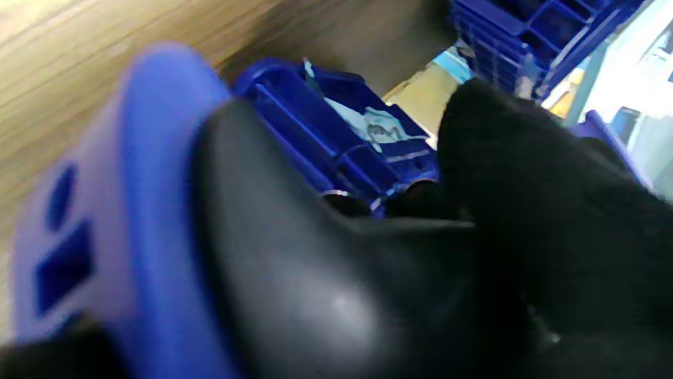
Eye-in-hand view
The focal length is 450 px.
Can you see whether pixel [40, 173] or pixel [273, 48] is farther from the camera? pixel [273, 48]
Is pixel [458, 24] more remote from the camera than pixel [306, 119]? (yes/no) yes
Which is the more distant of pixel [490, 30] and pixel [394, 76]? pixel [394, 76]
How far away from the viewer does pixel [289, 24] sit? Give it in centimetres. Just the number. 34
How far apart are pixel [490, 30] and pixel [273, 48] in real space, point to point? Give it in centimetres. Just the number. 21
